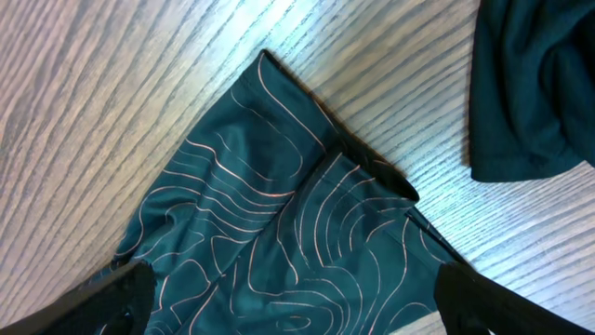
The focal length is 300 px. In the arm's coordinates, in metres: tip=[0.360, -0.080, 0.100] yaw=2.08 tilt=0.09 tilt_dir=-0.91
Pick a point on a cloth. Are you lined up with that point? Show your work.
Cloth: pixel (532, 103)
Going straight down, the gripper lands at: (310, 151)
Error right in the image: about 0.111 m
Error up in the image: about 0.037 m
Image right, in the arm's axes = (cos(yaw), sin(yaw)) = (cos(2.08), sin(2.08)) = (-0.487, 0.873)
Image up, in the arm's axes = (-sin(yaw), cos(yaw)) = (-0.873, -0.487)
Move = error right * image right + error up * image up = 0.111 * (-0.487, 0.873) + 0.037 * (-0.873, -0.487) = (-0.086, 0.079) m
Goal = tip + move = (0.360, -0.080) + (-0.086, 0.079) = (0.274, -0.001) m
Distance to move = sqrt((-0.086)^2 + 0.079^2) = 0.117 m
Lined up (within 0.02 m)? 0.117 >= 0.02, so no
